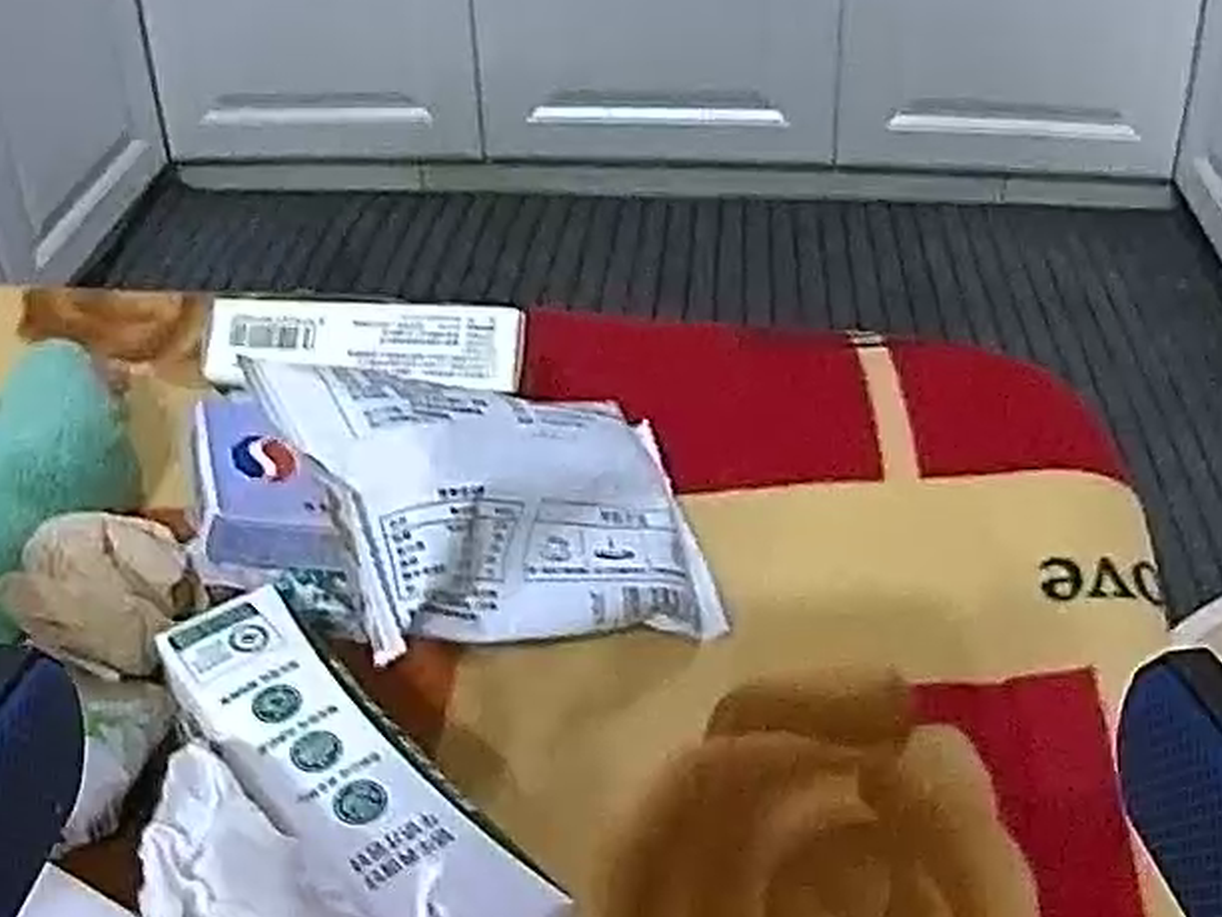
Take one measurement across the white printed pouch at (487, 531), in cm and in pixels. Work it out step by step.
Physical span ≈ 6.7 cm
Endpoints: (479, 391), (494, 647)
Apparent span = √((494 − 479)² + (647 − 391)²) = 256 px
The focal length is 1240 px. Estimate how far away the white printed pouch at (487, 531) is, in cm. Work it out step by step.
Distance = focal length × physical span ÷ apparent span = 1240 × 6.7 ÷ 256 = 32.5 cm
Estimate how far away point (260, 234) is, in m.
1.583
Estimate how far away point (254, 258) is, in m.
1.529
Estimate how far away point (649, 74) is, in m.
1.533
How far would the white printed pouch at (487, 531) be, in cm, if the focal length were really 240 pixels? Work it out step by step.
Distance = focal length × physical span ÷ apparent span = 240 × 6.7 ÷ 256 = 6.3 cm
